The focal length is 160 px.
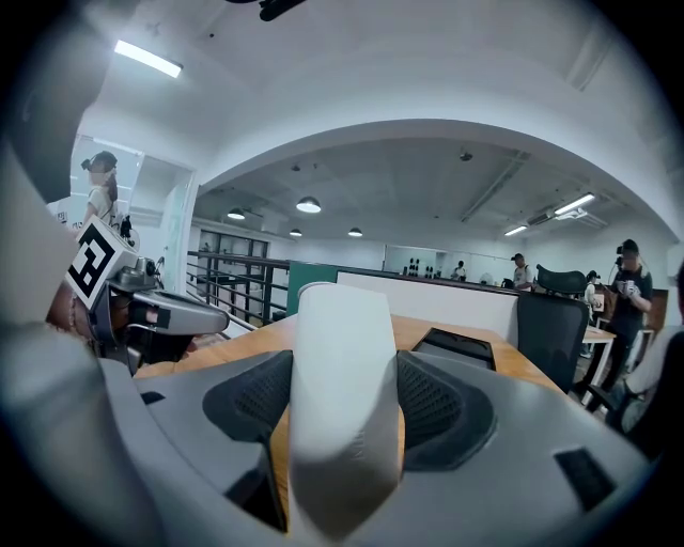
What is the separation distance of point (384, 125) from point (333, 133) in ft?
1.416

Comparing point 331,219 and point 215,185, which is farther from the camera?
point 331,219

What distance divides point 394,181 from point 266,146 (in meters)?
3.114

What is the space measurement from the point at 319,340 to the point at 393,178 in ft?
13.978

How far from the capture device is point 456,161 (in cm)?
241.1

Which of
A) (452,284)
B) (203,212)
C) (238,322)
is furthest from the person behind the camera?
(203,212)

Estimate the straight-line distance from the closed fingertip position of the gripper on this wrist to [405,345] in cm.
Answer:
52.2

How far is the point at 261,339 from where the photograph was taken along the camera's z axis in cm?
46.0

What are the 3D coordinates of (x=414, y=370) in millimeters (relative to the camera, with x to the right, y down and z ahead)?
(36, 49, 71)

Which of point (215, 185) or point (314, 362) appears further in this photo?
point (215, 185)

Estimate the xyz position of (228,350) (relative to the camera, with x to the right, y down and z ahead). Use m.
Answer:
(-0.315, 0.211, 0.362)

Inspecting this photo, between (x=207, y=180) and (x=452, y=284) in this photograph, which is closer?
(x=452, y=284)

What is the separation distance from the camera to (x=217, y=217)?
440.4 cm

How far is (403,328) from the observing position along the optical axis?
0.694m

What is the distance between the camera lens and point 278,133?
134.1 cm

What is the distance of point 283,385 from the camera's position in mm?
77

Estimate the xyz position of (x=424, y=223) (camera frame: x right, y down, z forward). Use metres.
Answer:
(2.599, -1.599, 4.770)

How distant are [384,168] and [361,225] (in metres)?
2.414

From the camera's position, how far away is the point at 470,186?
2.978 meters

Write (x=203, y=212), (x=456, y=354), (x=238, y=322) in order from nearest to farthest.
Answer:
(x=456, y=354) < (x=238, y=322) < (x=203, y=212)

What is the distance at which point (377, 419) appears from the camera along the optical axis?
69 millimetres

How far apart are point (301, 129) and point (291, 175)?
275.0 cm

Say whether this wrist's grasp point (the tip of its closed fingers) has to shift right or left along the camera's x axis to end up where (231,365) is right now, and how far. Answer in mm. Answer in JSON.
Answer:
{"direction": "left", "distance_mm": 43}

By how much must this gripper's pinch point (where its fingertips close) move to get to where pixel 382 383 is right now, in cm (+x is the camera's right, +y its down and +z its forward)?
(2.9, 0.9, -2.6)

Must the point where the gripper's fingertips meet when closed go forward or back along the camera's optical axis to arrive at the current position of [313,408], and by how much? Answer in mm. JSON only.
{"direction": "back", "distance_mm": 37}

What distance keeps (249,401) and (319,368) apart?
36mm

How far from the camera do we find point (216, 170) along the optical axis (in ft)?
6.028
